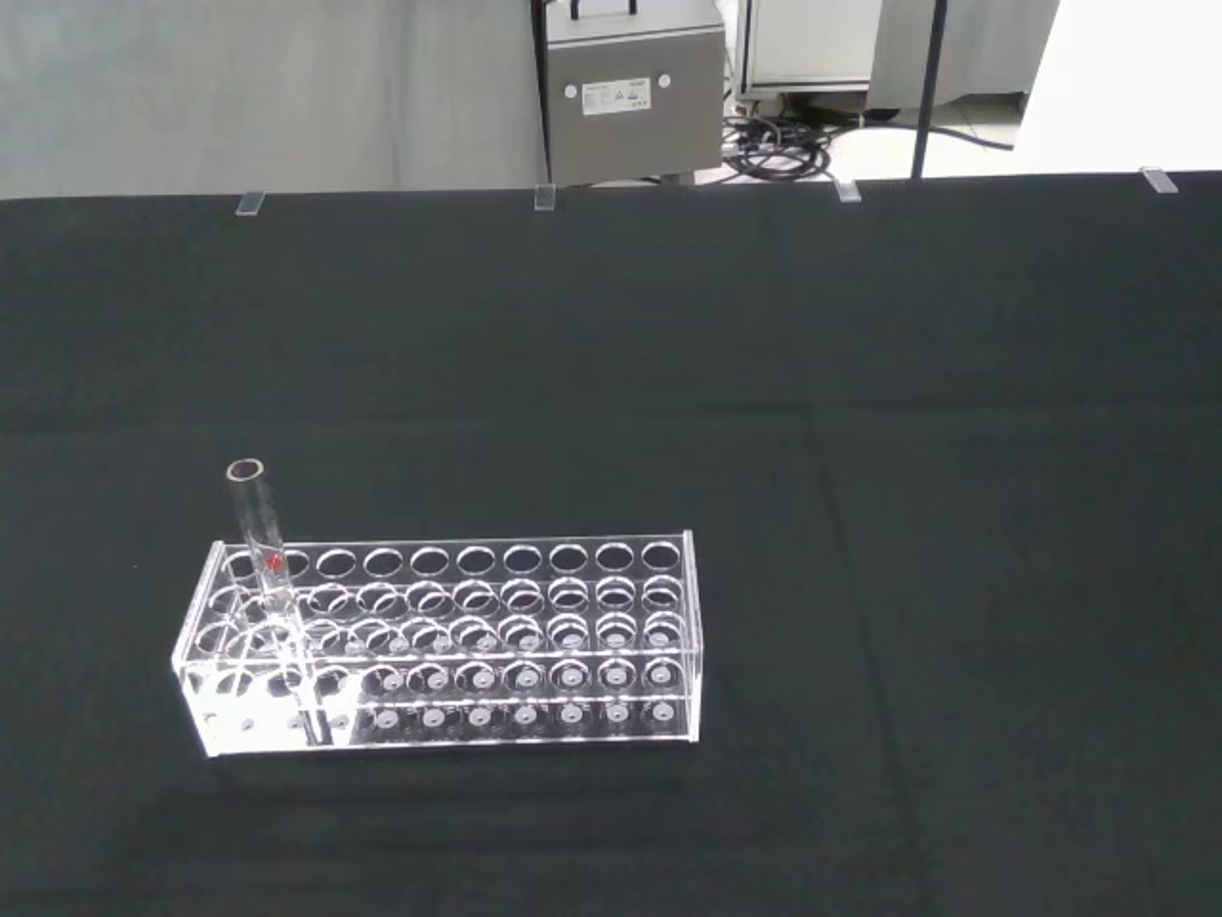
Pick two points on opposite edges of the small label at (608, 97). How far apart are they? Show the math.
Actual size ≈ 12.2 cm
Edge pixels: (583, 100), (650, 93)
Size in the image = √((650 - 583)² + (100 - 93)²) = 67 px
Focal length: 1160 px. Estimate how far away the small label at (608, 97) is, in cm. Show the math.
Distance from the camera = focal length · actual size / size in the image = 1160 · 12.2 / 67 = 211.2 cm
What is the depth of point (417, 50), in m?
1.787
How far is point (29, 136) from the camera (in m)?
1.623
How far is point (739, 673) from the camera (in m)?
0.631
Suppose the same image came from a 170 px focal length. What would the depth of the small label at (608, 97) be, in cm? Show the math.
Distance from the camera = focal length · actual size / size in the image = 170 · 12.2 / 67 = 31.0 cm
